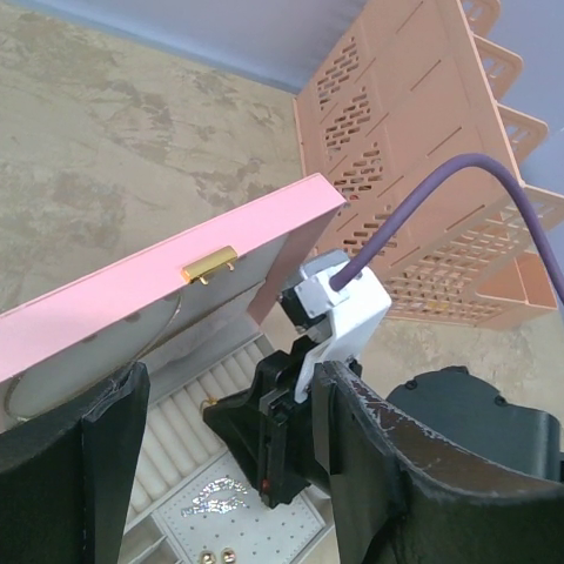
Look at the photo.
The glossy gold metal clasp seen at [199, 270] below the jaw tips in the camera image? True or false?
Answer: False.
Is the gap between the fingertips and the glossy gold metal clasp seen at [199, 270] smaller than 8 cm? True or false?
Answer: False
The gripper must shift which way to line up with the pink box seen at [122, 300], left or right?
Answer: Left, judging by the image.
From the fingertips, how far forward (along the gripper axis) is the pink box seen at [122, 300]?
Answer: 70 mm in the pointing direction.
